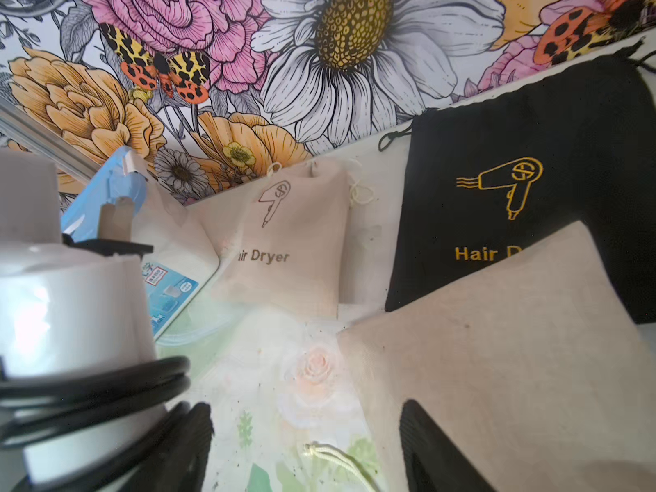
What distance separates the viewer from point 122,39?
14.99 inches

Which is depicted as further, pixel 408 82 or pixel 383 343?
pixel 408 82

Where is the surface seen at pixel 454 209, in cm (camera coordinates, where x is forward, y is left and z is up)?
(31.3, -13.5, 3.6)

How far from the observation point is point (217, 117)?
47.1 cm

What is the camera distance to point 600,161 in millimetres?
258

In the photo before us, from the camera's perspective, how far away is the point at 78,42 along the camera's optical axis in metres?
0.384

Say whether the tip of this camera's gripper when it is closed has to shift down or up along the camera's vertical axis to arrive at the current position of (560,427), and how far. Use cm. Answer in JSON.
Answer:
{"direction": "down", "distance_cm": 3.7}

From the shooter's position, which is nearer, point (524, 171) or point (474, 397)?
point (474, 397)

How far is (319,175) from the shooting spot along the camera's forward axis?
0.356 meters

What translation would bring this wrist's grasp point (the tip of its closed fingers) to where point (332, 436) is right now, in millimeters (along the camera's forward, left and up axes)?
(166, -12, -115)

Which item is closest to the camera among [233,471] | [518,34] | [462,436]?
[462,436]

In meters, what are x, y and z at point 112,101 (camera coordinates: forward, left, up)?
(0.458, 0.379, 0.237)

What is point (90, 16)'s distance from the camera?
0.358m

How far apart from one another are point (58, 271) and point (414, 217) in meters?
0.314

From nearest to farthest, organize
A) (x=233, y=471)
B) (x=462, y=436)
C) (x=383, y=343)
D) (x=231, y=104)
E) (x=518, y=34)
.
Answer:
(x=462, y=436), (x=383, y=343), (x=233, y=471), (x=518, y=34), (x=231, y=104)

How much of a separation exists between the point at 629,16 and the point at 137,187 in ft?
1.906

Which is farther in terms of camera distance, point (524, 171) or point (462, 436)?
point (524, 171)

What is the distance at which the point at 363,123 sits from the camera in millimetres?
463

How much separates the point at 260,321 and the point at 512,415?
0.924 feet

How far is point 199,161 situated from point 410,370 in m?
0.551

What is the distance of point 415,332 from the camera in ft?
0.639

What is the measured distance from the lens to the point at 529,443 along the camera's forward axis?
0.510 ft

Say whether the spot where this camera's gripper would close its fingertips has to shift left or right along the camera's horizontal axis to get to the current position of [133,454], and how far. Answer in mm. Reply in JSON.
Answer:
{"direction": "left", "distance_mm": 44}

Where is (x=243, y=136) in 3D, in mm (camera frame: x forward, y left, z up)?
(502, 157, 187)

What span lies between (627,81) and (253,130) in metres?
0.455

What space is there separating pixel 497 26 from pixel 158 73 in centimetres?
46.3

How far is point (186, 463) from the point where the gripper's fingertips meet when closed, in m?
0.038
